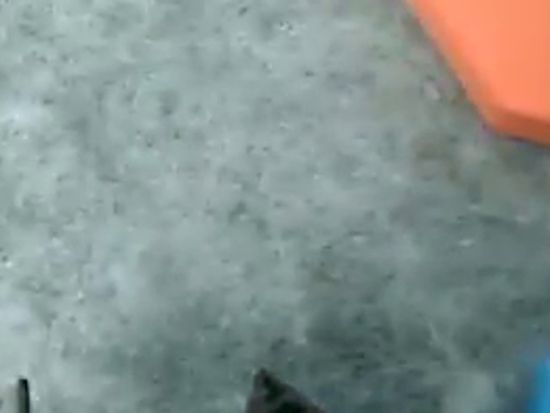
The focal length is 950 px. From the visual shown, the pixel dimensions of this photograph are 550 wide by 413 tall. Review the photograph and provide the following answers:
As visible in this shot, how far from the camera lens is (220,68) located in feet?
0.524

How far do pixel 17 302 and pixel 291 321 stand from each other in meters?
0.045

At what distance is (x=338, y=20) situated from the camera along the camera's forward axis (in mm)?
160

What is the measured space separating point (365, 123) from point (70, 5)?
0.054 meters

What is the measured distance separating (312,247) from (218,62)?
0.115 feet

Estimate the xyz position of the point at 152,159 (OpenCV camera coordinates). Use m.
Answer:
(-0.020, -0.008, 0.157)

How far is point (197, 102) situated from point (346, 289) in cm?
3.9

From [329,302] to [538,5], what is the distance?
0.169 feet

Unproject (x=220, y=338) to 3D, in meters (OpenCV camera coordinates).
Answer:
(-0.008, 0.021, 0.149)

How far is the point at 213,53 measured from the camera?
16.0 centimetres

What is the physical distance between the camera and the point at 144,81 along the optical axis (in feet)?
0.526

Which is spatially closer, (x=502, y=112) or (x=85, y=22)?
(x=502, y=112)

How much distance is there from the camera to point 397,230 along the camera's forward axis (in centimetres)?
15.1

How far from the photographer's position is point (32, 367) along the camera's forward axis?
0.150m

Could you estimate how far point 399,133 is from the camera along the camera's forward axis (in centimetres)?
15.4

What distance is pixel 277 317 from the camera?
0.149 meters

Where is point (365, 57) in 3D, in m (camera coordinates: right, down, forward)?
(0.014, -0.023, 0.158)

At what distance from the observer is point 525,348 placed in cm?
14.5

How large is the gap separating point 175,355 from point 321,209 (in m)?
0.032
